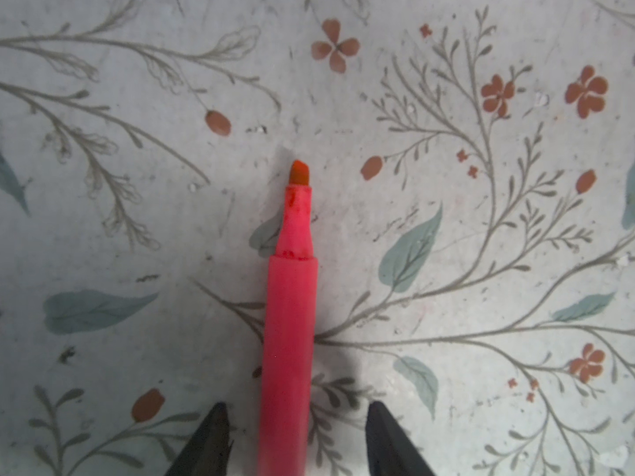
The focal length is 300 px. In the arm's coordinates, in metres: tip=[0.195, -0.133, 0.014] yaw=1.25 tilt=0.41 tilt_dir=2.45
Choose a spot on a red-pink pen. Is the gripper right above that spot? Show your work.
Red-pink pen: at (288, 334)
Spot straight below the gripper: (294, 421)
Error right in the image: about -0.003 m
Error up in the image: about 0.030 m
Image right, in the arm's axes = (cos(yaw), sin(yaw)) = (cos(1.25), sin(1.25)) = (0.315, 0.949)
Image up, in the arm's axes = (-sin(yaw), cos(yaw)) = (-0.949, 0.315)
Move = error right * image right + error up * image up = -0.003 * (0.315, 0.949) + 0.030 * (-0.949, 0.315) = (-0.029, 0.007) m
Goal = tip + move = (0.195, -0.133) + (-0.029, 0.007) = (0.166, -0.126) m
Distance to move = sqrt((-0.029)^2 + 0.007^2) = 0.030 m
Lined up (within 0.02 m)? 0.030 >= 0.02, so no
